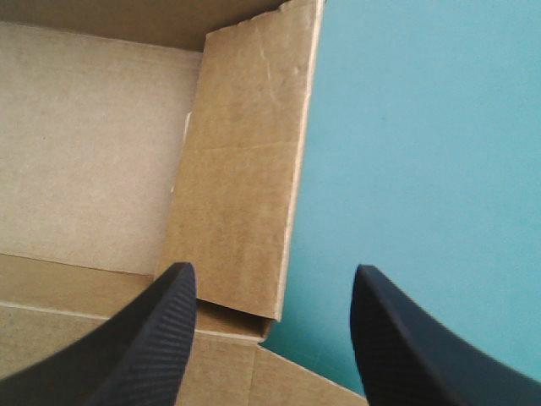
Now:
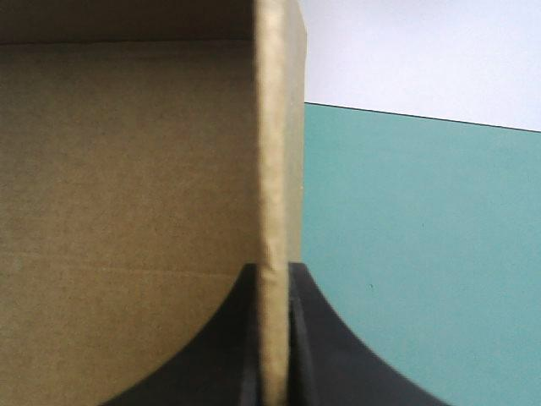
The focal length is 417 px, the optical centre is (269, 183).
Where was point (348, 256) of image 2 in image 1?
[349, 81]
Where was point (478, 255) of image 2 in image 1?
[515, 83]
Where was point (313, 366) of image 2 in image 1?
on the gripper
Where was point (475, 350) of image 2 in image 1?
[497, 197]
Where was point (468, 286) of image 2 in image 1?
[498, 121]
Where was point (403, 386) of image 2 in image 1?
on the gripper
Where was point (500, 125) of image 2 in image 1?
out of view
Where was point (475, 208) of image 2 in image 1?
[517, 24]
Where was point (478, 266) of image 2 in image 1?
[512, 97]
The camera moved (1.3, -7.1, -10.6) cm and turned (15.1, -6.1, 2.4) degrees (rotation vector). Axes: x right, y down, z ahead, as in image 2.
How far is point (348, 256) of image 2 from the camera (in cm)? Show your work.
Match in image 1: (349, 81)
Lens distortion: small
With the camera's turn undone = (349, 81) rotated by (-15.1, 6.1, -2.4) degrees = (391, 188)
Disparity in y = 188 − 256 = -68 px
Pixels from centre = 188 − 183 = 5 px
Depth = (focal length × move down − pixels from centre × move ahead) / disparity = (417 × (-7.1) − 5 × (-10.6)) / (-68) = (-2960.7 − (-53)) / (-68) = -2907.7 / (-68) = 42.8 cm
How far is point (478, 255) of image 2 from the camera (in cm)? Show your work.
Match in image 1: (515, 83)
Lens distortion: small
With the camera's turn undone = (515, 83) rotated by (-15.1, 6.1, -2.4) degrees = (567, 180)
Disparity in x = 567 − 478 = 89 px
Pixels from centre = 567 − 269 = 298 px
Depth = (focal length × move right − pixels from centre × move ahead) / disparity = (417 × 1.3 − 298 × (-10.6)) / 89 = (542.1 − (-3158.8)) / 89 = 3700.9 / 89 = 41.6 cm
